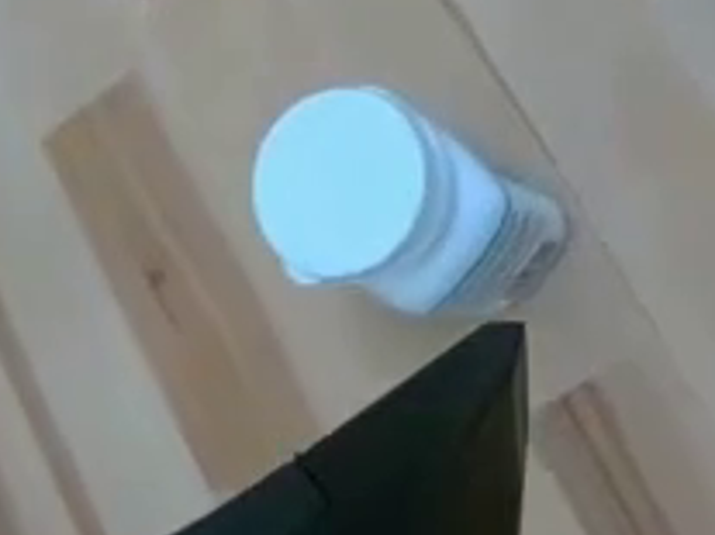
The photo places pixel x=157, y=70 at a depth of 14.1 inches.
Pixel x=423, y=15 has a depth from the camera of 12.5 inches.
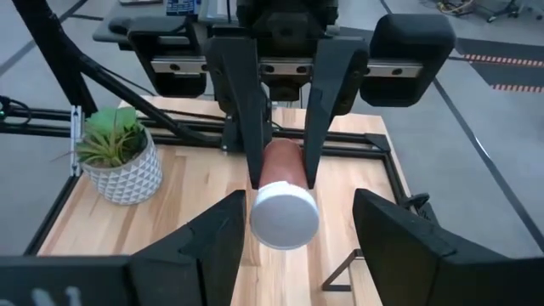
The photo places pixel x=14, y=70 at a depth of 85.9 inches.
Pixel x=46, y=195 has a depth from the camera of 22.3 inches.
